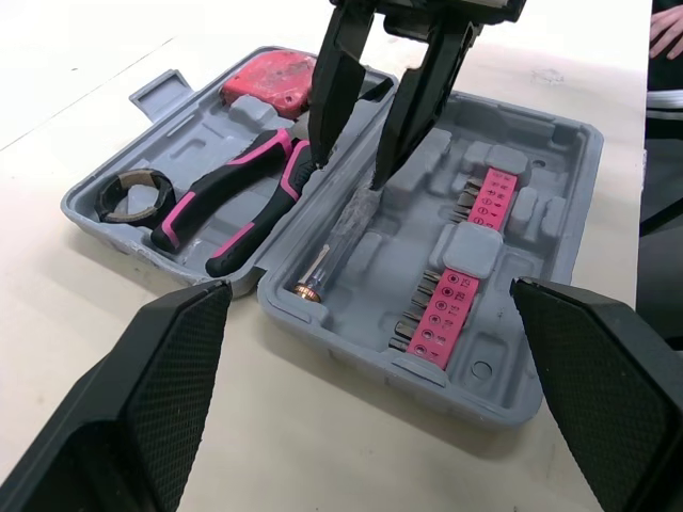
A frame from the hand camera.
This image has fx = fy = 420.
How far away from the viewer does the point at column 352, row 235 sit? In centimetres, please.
20.3 centimetres.

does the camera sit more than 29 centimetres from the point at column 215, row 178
No

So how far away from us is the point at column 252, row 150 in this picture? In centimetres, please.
23.9 centimetres or so.

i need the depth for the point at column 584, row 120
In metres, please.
Looks like 0.284 metres.

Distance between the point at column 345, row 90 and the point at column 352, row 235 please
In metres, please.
I'd say 0.066 metres.

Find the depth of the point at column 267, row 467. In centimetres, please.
It's roughly 15.0 centimetres from the lens.

